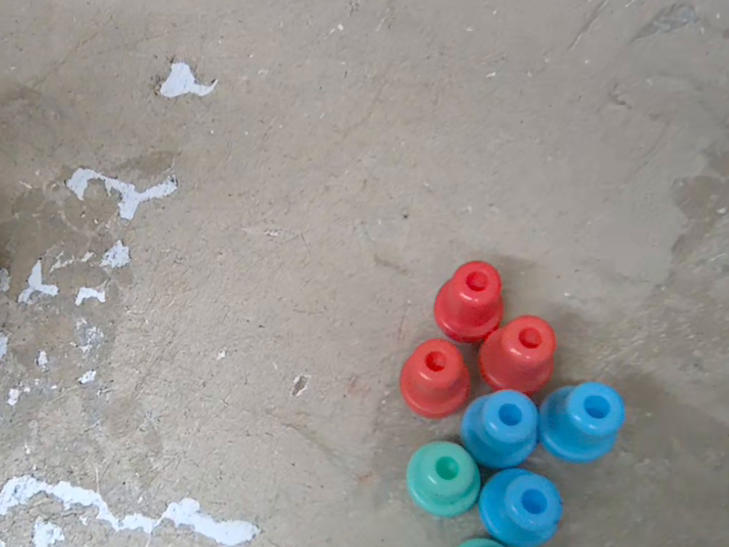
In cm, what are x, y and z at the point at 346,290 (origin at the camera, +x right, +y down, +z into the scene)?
(-1.1, 0.8, 29.2)

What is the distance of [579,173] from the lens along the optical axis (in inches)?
12.25

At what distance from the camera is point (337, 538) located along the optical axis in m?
0.25

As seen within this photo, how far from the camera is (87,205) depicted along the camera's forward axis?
1.023ft

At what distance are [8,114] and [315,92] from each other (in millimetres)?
175

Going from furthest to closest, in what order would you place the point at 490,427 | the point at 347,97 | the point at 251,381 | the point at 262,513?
1. the point at 347,97
2. the point at 251,381
3. the point at 262,513
4. the point at 490,427

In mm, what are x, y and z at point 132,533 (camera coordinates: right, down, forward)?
(-98, 103, 250)

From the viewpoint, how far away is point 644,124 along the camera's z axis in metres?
0.32

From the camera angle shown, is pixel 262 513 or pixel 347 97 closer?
pixel 262 513

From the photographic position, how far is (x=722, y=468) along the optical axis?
0.26m

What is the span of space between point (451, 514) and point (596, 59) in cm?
20.4

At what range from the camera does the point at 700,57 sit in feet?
1.09

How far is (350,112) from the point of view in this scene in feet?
1.07

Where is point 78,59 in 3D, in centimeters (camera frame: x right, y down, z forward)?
(-16.3, -11.5, 34.8)

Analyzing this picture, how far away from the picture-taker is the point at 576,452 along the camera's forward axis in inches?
9.65

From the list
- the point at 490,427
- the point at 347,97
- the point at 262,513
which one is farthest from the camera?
the point at 347,97

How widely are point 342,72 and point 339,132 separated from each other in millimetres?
33

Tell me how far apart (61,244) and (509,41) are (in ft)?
0.77

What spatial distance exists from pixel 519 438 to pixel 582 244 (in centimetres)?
9.8

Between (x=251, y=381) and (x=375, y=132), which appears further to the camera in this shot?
(x=375, y=132)

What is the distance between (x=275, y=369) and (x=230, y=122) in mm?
125

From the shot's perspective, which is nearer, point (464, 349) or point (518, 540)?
point (518, 540)

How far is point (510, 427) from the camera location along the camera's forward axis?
23.2cm
